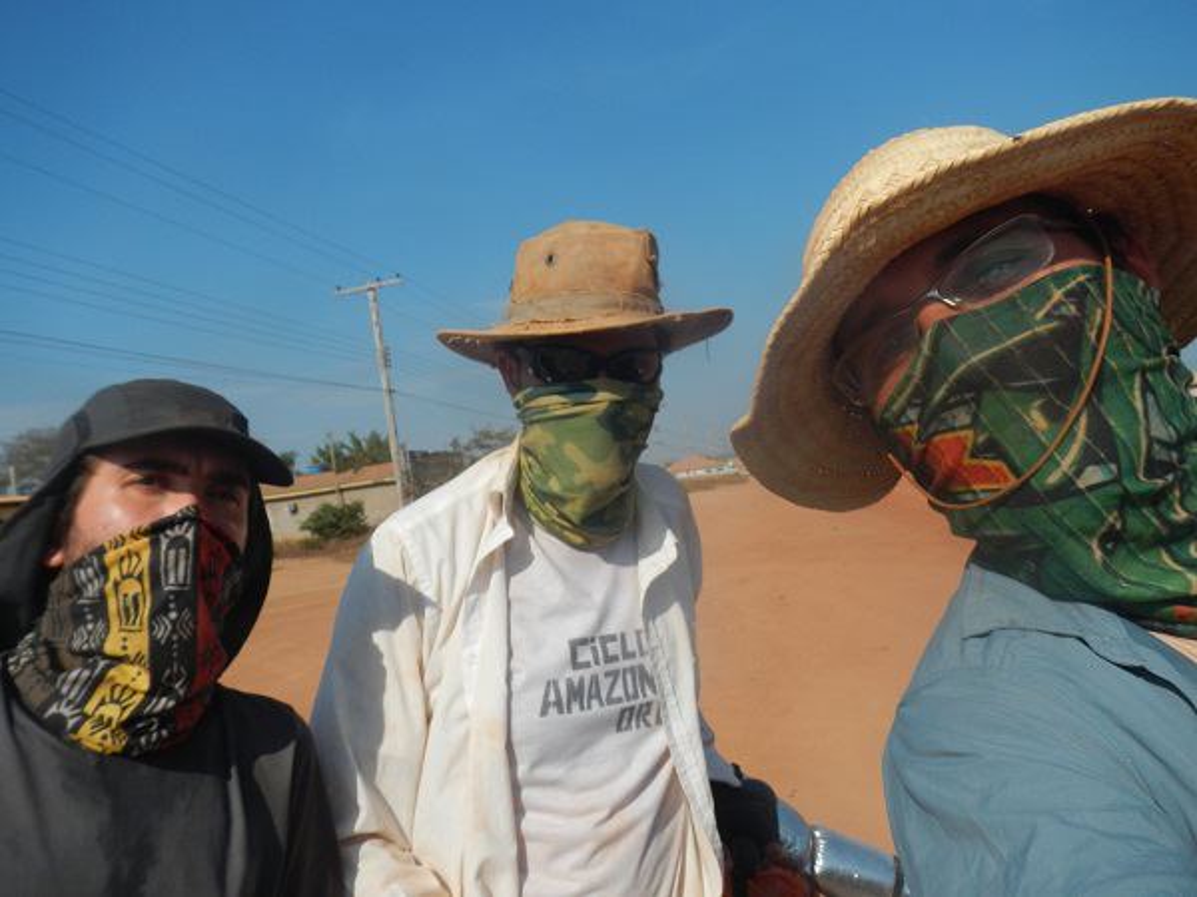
**Question:** Any idea how wide the green camo face mask near (1098, 461) is (inches)?
**Answer:** The green camo face mask near (1098, 461) has a width of 7.8 inches.

**Question:** In the real world, how long is the dark sunglasses near (587, 363) (inches)?
**Answer:** End to end, the dark sunglasses near (587, 363) spans about 6.1 inches.

